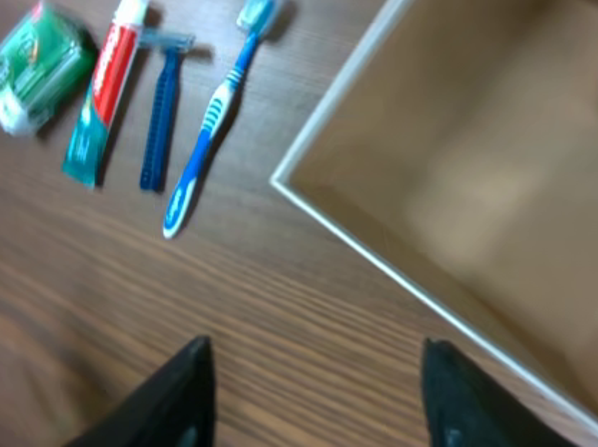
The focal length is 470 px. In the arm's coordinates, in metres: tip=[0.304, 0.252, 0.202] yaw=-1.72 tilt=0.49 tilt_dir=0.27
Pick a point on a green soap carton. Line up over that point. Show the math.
Green soap carton: pixel (38, 66)
Spot straight below the gripper: (400, 251)
Offset right in the picture ≈ -0.261 m
Offset up in the picture ≈ 0.126 m
Picture right, in the arm's axes = (cos(yaw), sin(yaw)) = (cos(-1.72), sin(-1.72)) = (-0.149, -0.989)
Picture up, in the arm's axes = (-sin(yaw), cos(yaw)) = (0.989, -0.149)
Move = offset right × picture right + offset up × picture up = -0.261 × (-0.149, -0.989) + 0.126 × (0.989, -0.149) = (0.164, 0.239) m
New position = tip + move = (0.304, 0.252) + (0.164, 0.239) = (0.468, 0.491) m
Length of the move = √(0.164² + 0.239²) = 0.290 m
Lined up before the move (within 0.02 m)? 0.290 ≥ 0.02, so no
